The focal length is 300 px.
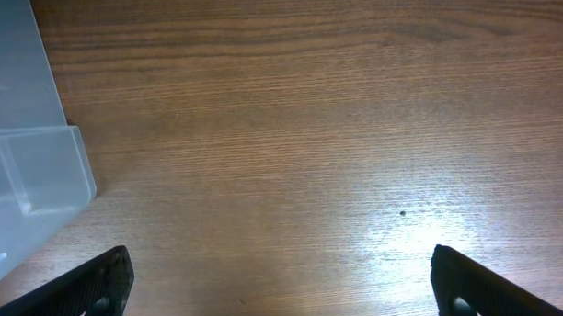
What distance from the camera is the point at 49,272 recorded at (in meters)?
0.288

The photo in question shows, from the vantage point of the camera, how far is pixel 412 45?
241mm

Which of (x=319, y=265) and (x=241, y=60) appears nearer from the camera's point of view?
(x=241, y=60)

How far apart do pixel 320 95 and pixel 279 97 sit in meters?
0.035

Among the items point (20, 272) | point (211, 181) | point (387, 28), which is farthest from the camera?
point (20, 272)

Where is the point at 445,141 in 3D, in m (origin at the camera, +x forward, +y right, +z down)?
(0.260, 0.142, -0.014)

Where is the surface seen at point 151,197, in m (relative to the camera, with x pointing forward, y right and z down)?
(0.270, -0.119, 0.036)

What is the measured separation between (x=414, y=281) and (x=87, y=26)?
37.0 centimetres

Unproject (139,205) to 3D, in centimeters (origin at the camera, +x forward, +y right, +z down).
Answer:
(27.2, -13.1, 4.4)

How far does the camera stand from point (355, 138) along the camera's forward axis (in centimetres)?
25.9

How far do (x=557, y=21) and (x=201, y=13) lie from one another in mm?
281

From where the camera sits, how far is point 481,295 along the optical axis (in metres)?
0.070

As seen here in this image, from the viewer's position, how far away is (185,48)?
0.239m

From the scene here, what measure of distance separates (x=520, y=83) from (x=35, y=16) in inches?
15.73

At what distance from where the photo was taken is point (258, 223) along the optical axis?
277mm

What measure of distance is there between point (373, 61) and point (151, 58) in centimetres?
18.1

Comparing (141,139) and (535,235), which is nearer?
(141,139)

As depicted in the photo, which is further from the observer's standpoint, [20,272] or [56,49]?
[20,272]

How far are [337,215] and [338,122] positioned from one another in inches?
3.36

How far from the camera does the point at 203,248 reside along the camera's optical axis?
28.3 centimetres

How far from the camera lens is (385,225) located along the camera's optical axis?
0.279 metres

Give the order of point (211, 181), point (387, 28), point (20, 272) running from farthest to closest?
point (20, 272)
point (211, 181)
point (387, 28)

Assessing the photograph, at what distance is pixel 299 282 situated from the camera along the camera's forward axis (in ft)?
0.960
